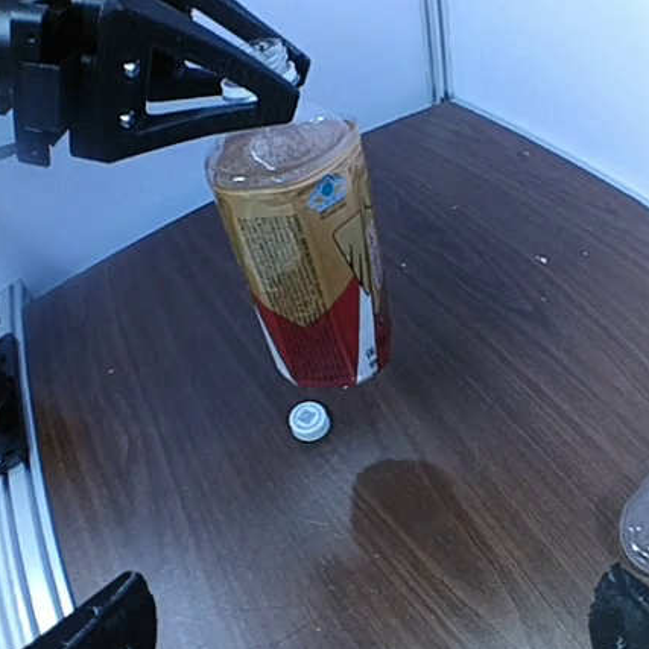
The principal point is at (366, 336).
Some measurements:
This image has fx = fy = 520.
> position of the amber bottle wrt camera, x right, y up, z forward, units inches?
(-0.9, 1.2, 8.7)
